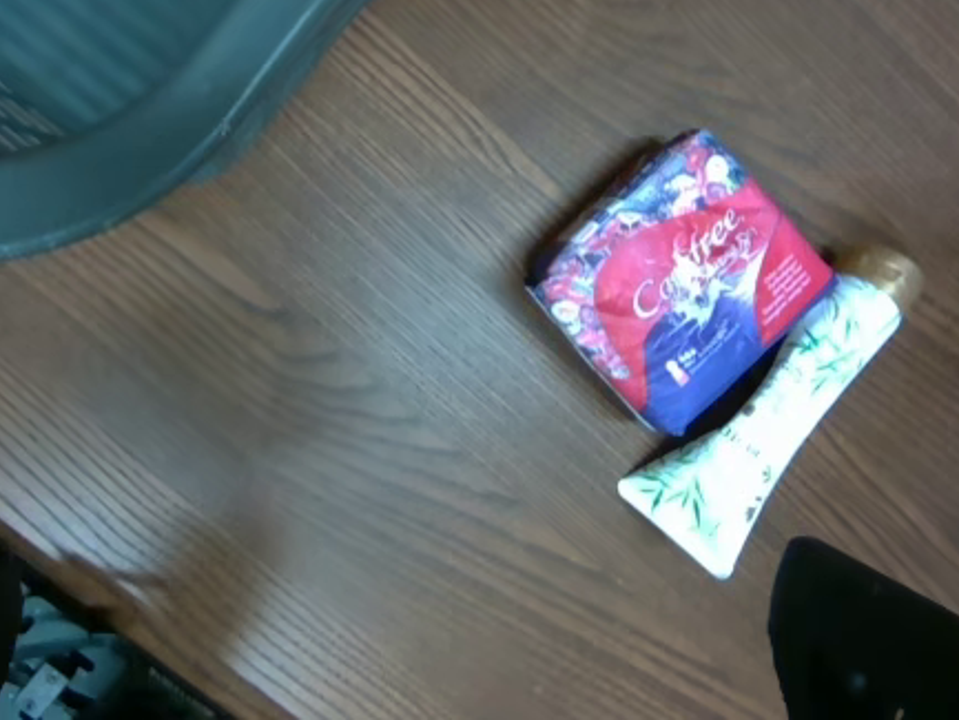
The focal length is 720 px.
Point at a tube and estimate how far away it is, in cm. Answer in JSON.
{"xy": [703, 488], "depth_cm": 40.1}
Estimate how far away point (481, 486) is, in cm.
43.2
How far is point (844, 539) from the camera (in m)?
0.462
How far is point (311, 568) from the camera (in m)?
0.422
